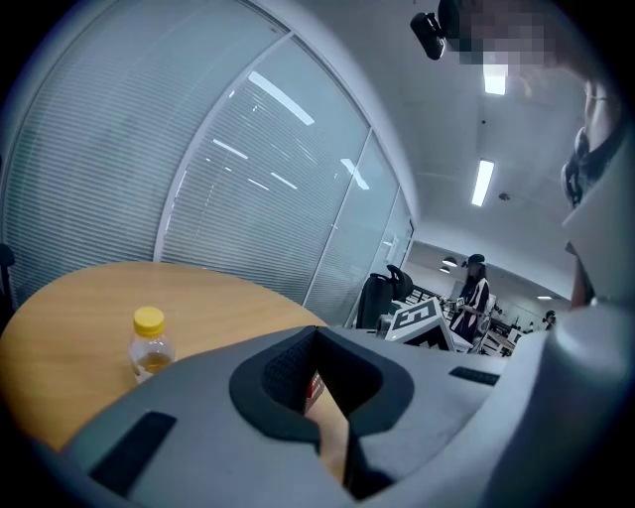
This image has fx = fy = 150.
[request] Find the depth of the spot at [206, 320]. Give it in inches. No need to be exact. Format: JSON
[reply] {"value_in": 15}
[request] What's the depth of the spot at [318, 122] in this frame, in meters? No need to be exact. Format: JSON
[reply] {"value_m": 0.88}
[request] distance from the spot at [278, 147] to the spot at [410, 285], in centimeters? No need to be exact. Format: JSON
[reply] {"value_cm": 114}
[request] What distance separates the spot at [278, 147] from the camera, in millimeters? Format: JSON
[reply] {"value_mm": 777}
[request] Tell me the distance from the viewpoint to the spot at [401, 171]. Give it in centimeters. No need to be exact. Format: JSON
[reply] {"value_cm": 190}
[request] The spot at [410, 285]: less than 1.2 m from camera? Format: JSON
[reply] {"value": true}
